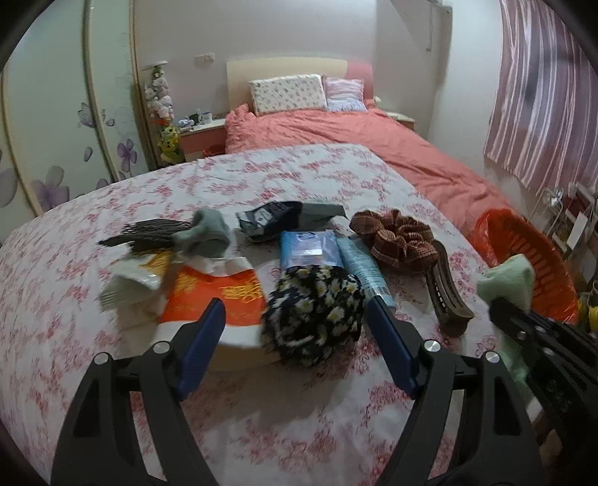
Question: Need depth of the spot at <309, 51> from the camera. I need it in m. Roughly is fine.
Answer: 1.64 m

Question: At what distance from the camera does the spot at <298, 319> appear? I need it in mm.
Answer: 125 mm

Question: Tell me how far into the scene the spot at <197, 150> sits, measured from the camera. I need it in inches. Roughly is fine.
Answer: 69 in

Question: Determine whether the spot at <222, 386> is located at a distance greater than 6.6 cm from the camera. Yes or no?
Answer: yes

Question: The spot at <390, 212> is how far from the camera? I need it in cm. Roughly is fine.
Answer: 24 cm

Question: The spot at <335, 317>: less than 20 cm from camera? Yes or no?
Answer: yes

